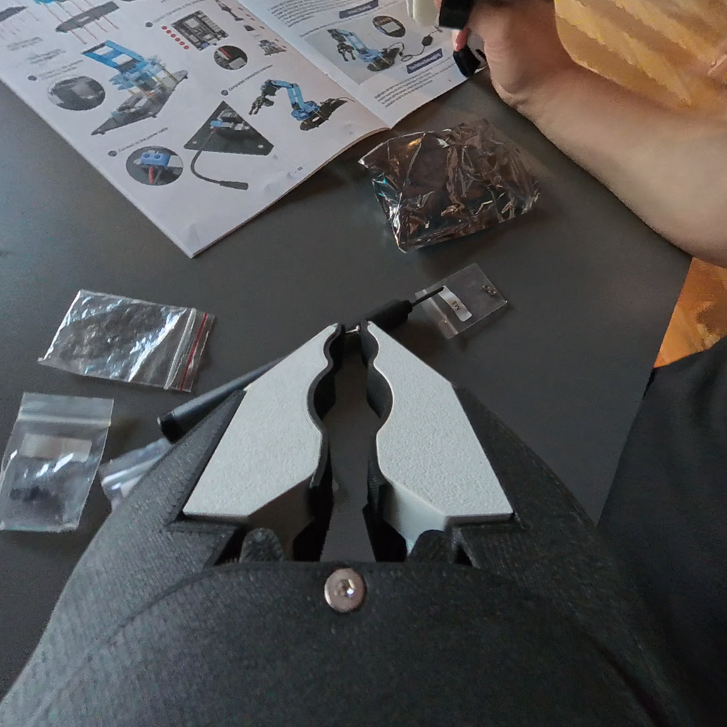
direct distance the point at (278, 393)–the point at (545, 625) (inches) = 2.9
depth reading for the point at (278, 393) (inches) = 3.7
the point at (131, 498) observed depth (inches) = 2.6
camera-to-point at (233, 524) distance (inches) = 2.5
